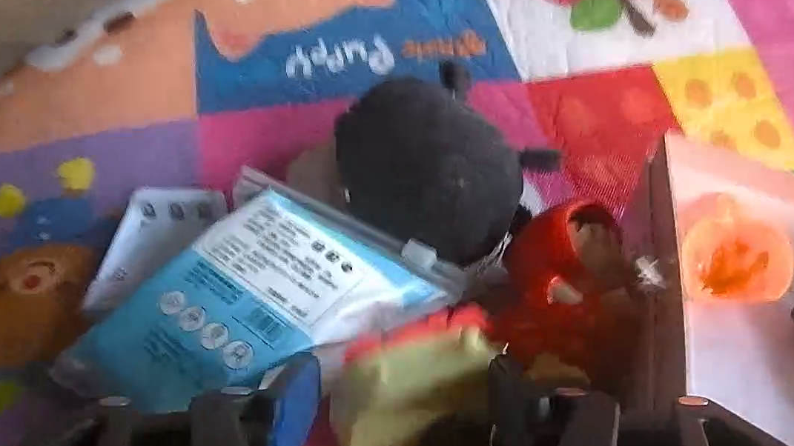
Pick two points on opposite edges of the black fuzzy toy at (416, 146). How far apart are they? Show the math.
Physical size ~ 8.3 cm
Endpoints: (362, 97), (508, 232)
Apparent size = sqrt((508 - 362)**2 + (232 - 97)**2) = 199 px
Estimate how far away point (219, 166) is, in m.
0.278
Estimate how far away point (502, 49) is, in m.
0.336
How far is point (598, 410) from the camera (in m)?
0.089
